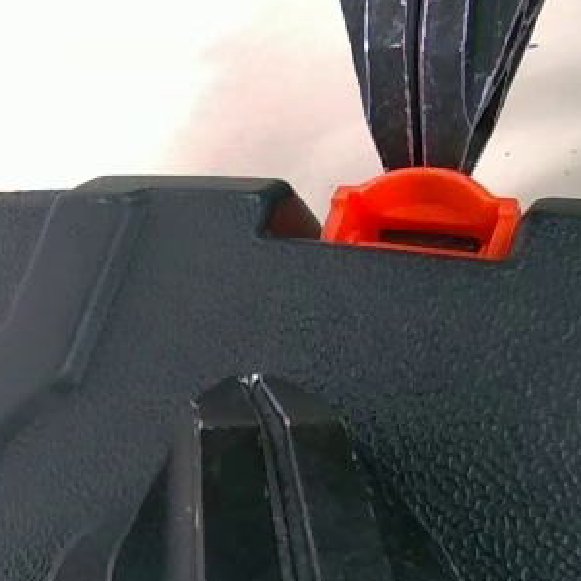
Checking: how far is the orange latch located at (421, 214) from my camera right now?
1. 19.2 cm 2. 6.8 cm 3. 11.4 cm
3
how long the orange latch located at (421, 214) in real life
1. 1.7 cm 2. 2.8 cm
2
